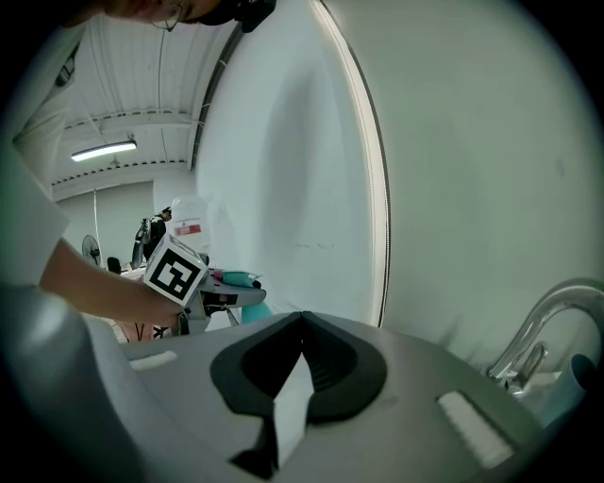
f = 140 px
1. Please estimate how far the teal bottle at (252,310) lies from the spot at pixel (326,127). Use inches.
15.2 inches.
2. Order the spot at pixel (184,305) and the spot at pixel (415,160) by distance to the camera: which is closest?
The spot at pixel (184,305).
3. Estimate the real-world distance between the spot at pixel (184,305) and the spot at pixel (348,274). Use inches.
10.8 inches.
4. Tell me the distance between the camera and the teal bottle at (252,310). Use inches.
9.8 inches.
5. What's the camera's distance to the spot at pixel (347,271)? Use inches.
10.3 inches.
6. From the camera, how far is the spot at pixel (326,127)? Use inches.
9.4 inches.
